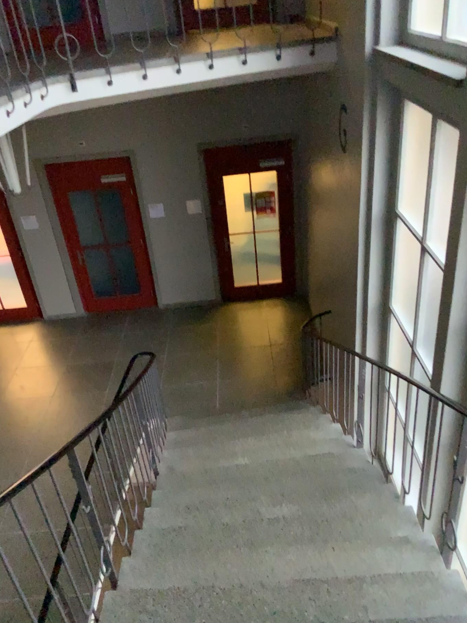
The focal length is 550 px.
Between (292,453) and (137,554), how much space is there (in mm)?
1713

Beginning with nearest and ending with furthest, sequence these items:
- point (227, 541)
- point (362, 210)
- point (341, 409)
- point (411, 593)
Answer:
point (411, 593)
point (227, 541)
point (362, 210)
point (341, 409)

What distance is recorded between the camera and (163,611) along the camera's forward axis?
2391mm

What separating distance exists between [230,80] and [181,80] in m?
0.42

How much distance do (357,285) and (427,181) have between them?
4.58ft

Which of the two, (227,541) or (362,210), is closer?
(227,541)

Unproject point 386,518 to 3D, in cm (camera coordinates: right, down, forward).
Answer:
(87, 118, 315)

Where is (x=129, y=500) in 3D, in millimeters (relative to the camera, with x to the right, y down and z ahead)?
(-575, 1044, 3041)

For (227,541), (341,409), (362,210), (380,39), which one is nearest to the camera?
(227,541)

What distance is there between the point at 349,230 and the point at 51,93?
2644mm

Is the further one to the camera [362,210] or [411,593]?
[362,210]

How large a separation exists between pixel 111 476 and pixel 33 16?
3141 mm

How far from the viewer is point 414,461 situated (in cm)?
321

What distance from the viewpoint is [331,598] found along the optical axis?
240 centimetres

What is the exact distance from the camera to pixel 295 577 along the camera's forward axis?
8.47 ft

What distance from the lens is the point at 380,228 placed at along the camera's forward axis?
438 centimetres

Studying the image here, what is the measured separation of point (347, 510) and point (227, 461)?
1275 millimetres

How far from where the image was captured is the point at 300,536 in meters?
2.98

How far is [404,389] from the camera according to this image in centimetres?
336

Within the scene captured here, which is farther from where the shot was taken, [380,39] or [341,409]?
[341,409]

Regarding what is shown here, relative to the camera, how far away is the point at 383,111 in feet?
13.1

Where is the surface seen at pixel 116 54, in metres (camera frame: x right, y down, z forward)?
(-0.93, -2.05, 4.36)

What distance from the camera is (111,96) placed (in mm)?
4418
